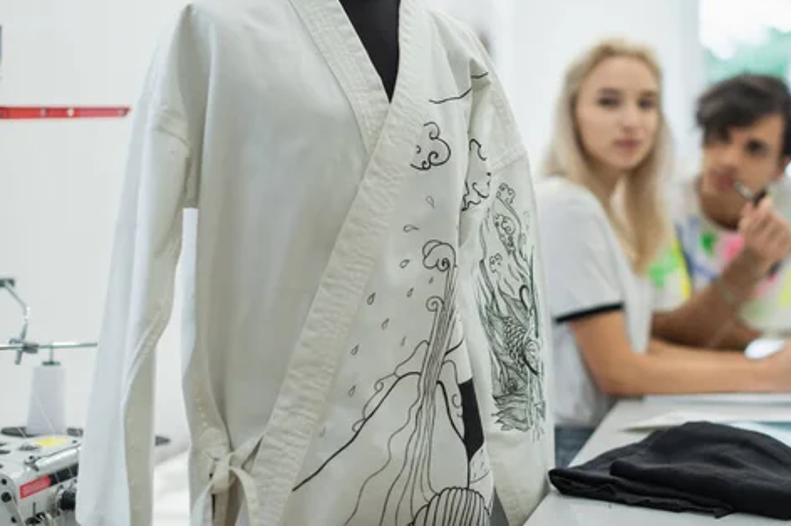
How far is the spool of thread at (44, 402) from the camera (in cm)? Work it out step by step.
Endpoints: (44, 361), (47, 435)
Actual size ≈ 8.5 cm
Apparent size = sqrt((47 - 44)^2 + (435 - 361)^2) = 74 px
Focal length ≈ 1120 px
Distance from the camera = focal length * actual size / apparent size = 1120 * 8.5 / 74 = 128.6 cm
